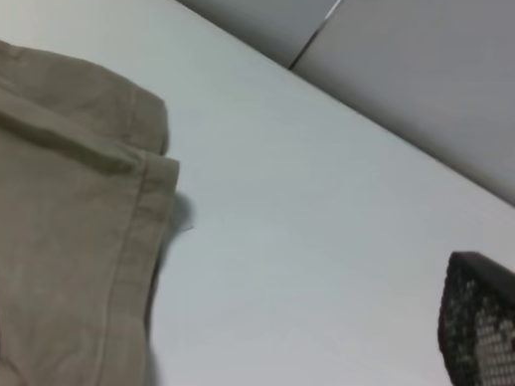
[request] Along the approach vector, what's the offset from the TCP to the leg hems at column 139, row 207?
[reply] Still 23.4cm.
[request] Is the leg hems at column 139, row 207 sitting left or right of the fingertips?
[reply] My answer: left.
